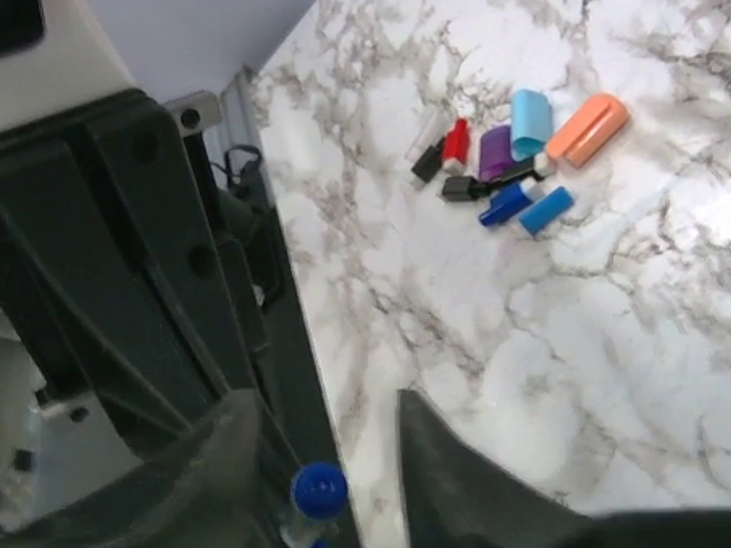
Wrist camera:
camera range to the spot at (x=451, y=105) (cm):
47.6
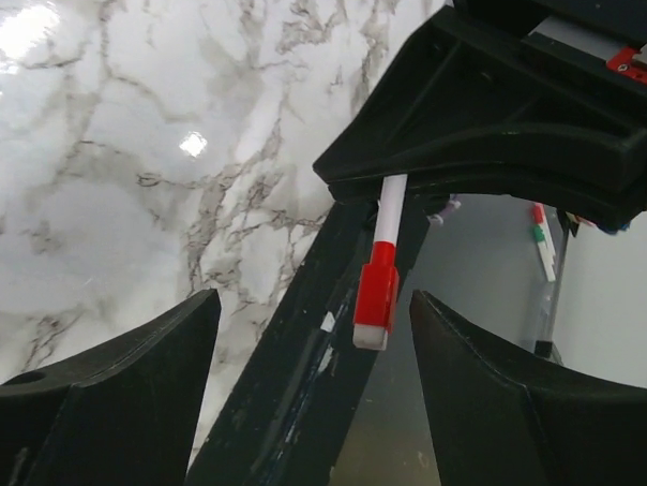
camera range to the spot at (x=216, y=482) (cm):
26.0
